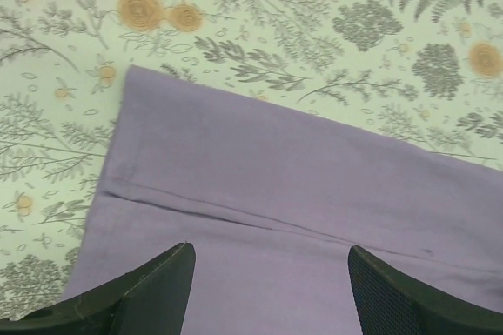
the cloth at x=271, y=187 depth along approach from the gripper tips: 136 mm
